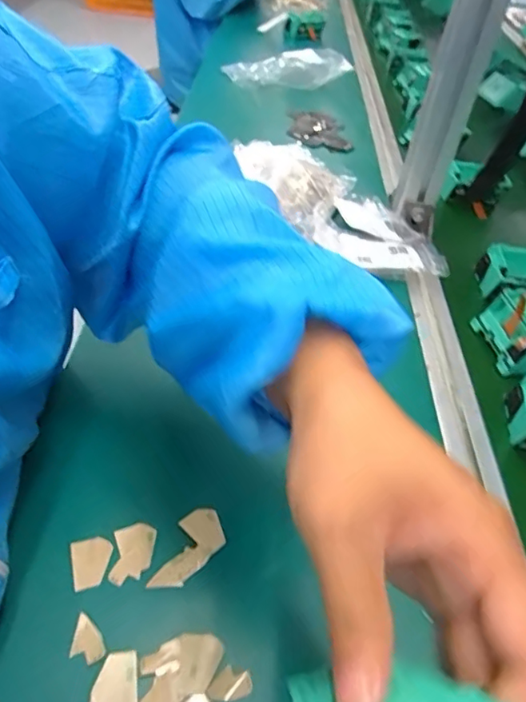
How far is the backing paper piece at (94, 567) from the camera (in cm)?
32.2
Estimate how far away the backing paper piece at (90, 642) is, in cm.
29.1
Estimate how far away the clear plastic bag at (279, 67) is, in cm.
96.7
